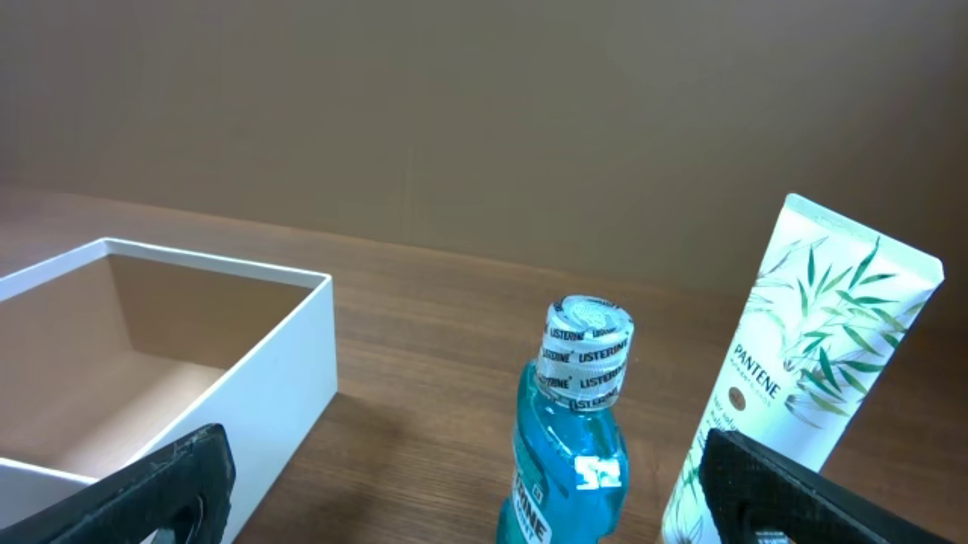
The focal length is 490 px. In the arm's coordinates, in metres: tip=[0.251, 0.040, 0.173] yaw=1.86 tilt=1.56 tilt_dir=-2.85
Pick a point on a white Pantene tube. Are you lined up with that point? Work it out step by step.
White Pantene tube: at (809, 340)
Where the gripper would land if lowered straight down: below the image
Error right in the image ~ 0.129 m
Error up in the image ~ 0.089 m
Image right, in the arm's axes = (cos(yaw), sin(yaw)) = (cos(1.86), sin(1.86)) = (-0.285, 0.958)
Image up, in the arm's axes = (-sin(yaw), cos(yaw)) = (-0.958, -0.285)
Move = error right * image right + error up * image up = 0.129 * (-0.285, 0.958) + 0.089 * (-0.958, -0.285) = (-0.122, 0.098) m
New position = tip + move = (0.251, 0.040) + (-0.122, 0.098) = (0.129, 0.138) m
Length of the move = sqrt((-0.122)**2 + 0.098**2) = 0.156 m
Lined up (within 0.02 m)? 0.156 >= 0.02, so no
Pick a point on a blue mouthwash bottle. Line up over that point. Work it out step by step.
Blue mouthwash bottle: at (567, 454)
Where the gripper would land if lowered straight down: below the image
Error right in the image ~ 0.036 m
Error up in the image ~ 0.059 m
Image right, in the arm's axes = (cos(yaw), sin(yaw)) = (cos(1.86), sin(1.86)) = (-0.285, 0.958)
Image up, in the arm's axes = (-sin(yaw), cos(yaw)) = (-0.958, -0.285)
Move = error right * image right + error up * image up = 0.036 * (-0.285, 0.958) + 0.059 * (-0.958, -0.285) = (-0.067, 0.018) m
New position = tip + move = (0.251, 0.040) + (-0.067, 0.018) = (0.184, 0.058) m
Length of the move = sqrt((-0.067)**2 + 0.018**2) = 0.069 m
Lined up before moving (within 0.02 m)? 0.069 >= 0.02, so no
